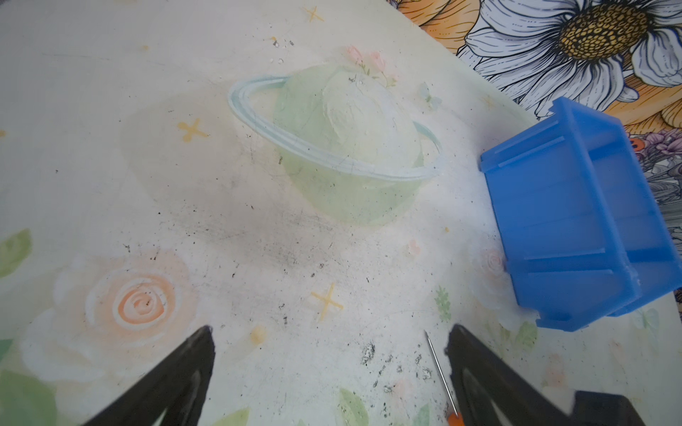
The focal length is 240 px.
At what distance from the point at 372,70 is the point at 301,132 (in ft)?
0.487

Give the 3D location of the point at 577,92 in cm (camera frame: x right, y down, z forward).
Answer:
(44.6, -19.3, 43.6)

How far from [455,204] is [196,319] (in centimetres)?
30.8

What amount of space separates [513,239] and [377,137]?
0.223 metres

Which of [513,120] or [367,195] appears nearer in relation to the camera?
[367,195]

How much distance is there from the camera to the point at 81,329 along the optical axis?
0.150 metres

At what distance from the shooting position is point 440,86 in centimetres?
37.5

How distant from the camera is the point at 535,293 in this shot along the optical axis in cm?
29.2

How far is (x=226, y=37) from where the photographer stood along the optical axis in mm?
248

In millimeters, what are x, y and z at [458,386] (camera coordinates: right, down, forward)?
(47, 63, 90)

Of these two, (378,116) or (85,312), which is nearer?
(85,312)

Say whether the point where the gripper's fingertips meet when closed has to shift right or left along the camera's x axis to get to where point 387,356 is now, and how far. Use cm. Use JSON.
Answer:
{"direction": "right", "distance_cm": 5.2}

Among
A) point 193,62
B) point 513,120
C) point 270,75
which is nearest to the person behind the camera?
point 193,62

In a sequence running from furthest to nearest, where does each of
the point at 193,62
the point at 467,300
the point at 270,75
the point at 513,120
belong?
the point at 513,120 → the point at 467,300 → the point at 270,75 → the point at 193,62

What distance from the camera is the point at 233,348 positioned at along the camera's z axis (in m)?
0.179

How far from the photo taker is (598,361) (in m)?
0.350

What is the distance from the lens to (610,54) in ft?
1.235

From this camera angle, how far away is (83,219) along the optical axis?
0.539ft

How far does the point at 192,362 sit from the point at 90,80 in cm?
23.0

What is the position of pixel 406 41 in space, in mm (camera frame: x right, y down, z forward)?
(114, -238, 371)

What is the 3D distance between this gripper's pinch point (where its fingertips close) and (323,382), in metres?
0.134

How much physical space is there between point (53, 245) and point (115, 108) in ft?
0.339

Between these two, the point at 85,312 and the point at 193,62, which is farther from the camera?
the point at 193,62

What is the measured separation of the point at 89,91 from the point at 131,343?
180mm

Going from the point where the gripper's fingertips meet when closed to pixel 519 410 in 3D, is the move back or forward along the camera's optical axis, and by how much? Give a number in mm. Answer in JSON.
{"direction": "back", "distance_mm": 31}

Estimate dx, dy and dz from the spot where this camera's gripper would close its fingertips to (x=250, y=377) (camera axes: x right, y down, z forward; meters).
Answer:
(-0.061, 0.069, 0.084)

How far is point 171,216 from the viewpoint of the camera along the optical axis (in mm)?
185
